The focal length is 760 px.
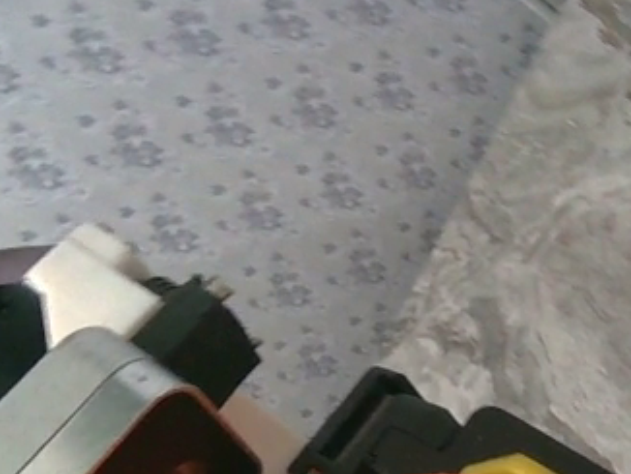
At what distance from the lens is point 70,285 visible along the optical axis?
14.8 centimetres

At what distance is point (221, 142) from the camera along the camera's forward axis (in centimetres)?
76.1

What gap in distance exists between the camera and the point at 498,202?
70.3 cm

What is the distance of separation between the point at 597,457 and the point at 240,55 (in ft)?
1.635

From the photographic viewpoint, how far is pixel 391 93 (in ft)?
2.628

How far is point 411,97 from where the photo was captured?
807mm

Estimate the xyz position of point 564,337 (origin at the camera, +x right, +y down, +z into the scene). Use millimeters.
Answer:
(183, 73, 534)

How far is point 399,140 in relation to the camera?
31.91 inches

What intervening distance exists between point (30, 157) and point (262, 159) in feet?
0.672

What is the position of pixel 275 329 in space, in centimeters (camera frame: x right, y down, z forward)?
(-4.0, 9.8, 80.4)

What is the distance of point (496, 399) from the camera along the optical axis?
22.45 inches

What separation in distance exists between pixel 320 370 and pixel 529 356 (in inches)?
12.31

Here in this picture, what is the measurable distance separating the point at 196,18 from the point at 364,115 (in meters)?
0.183

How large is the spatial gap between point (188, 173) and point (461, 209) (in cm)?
26.7

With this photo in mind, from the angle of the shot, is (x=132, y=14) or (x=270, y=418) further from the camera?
(x=132, y=14)

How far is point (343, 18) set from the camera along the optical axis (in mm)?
775

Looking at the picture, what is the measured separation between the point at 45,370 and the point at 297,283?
67.8cm

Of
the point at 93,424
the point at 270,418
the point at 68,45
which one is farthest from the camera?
the point at 68,45

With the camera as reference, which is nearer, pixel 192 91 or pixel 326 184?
pixel 192 91

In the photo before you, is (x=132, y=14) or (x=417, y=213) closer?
(x=132, y=14)

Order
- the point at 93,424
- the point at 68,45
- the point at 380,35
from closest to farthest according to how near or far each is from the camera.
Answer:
the point at 93,424 → the point at 68,45 → the point at 380,35

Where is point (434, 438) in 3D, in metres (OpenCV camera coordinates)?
(0.026, 0.044, 0.160)

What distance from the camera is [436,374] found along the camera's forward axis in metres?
0.662
